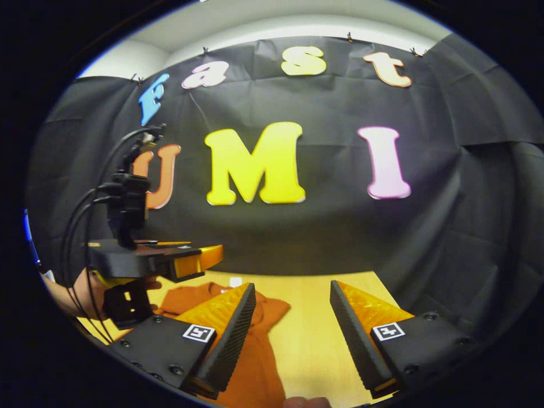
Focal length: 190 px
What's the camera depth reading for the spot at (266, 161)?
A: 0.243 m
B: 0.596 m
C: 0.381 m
B
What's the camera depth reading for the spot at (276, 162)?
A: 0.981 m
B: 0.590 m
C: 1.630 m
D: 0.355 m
B
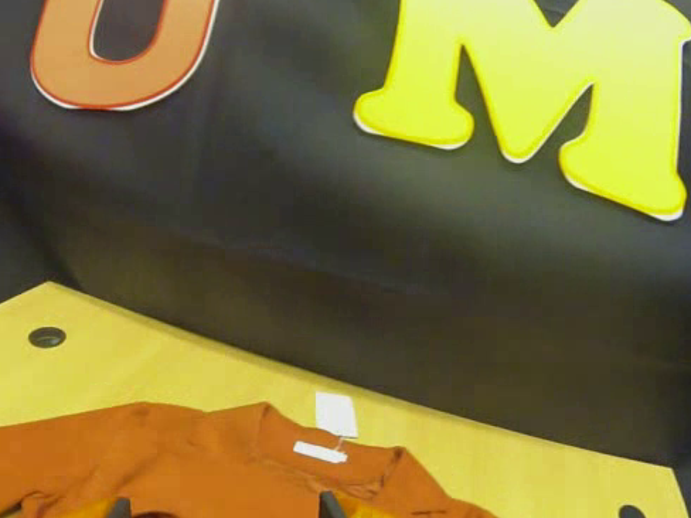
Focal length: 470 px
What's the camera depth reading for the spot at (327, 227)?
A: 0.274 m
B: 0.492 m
B
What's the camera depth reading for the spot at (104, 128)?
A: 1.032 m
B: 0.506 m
B
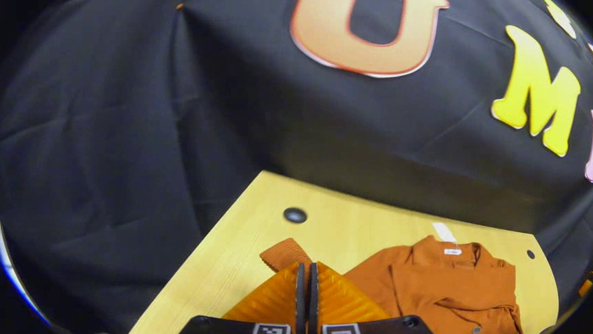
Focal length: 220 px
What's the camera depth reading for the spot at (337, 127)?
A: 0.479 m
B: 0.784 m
A
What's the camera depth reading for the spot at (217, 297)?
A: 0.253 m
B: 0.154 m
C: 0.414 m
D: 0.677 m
A
